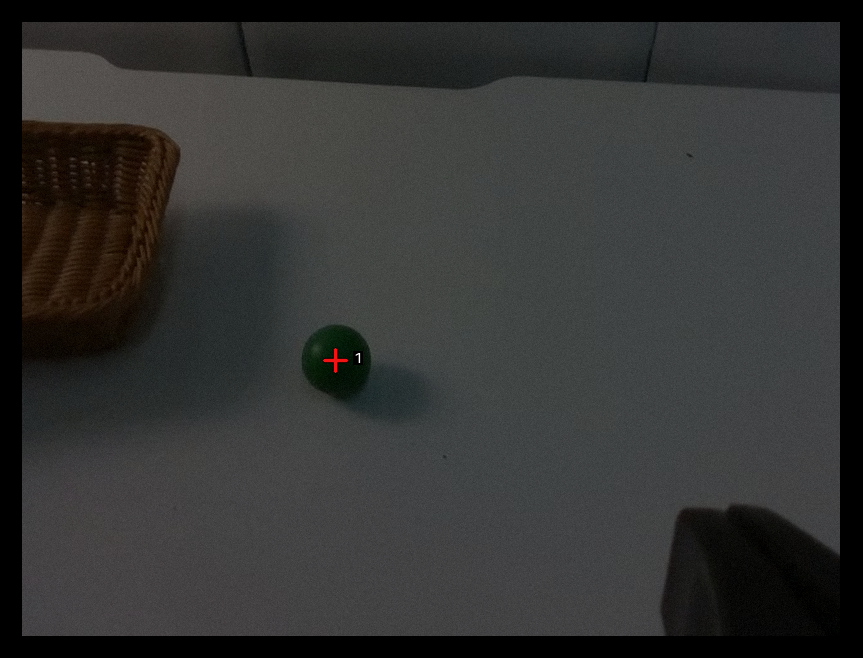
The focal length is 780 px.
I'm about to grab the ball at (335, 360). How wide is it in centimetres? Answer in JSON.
{"result_cm": 4.4}
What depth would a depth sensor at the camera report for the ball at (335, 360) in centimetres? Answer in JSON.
{"result_cm": 47.1}
